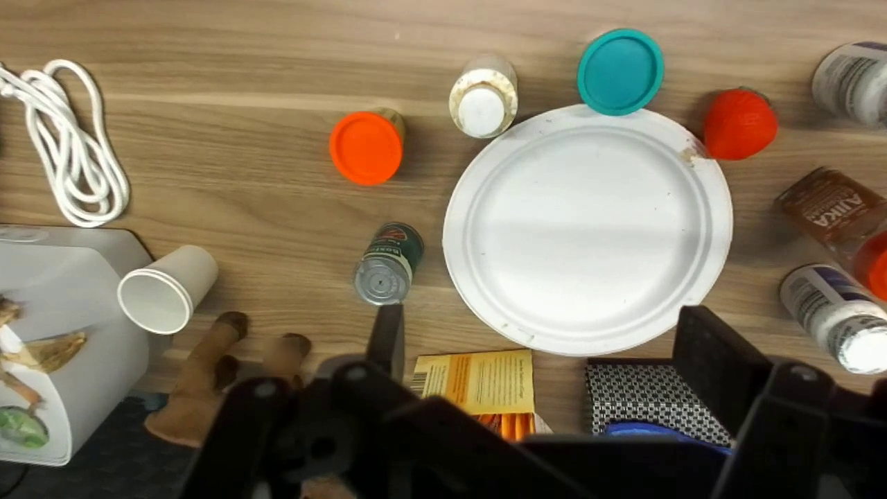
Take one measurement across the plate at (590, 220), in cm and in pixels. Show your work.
Physical size ≈ 21.8 cm
Edge pixels: (445, 219), (730, 242)
Size in pixels = √((730 - 445)² + (242 - 219)²) = 286 px
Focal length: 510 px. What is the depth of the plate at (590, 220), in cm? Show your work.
Distance from the camera = focal length × physical size / size in pixels = 510 × 21.8 / 286 = 38.9 cm
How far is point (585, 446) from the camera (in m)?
0.094
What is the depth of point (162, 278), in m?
0.422
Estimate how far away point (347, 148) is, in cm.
35.7
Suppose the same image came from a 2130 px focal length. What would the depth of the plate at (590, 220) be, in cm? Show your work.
Distance from the camera = focal length × physical size / size in pixels = 2130 × 21.8 / 286 = 162.4 cm
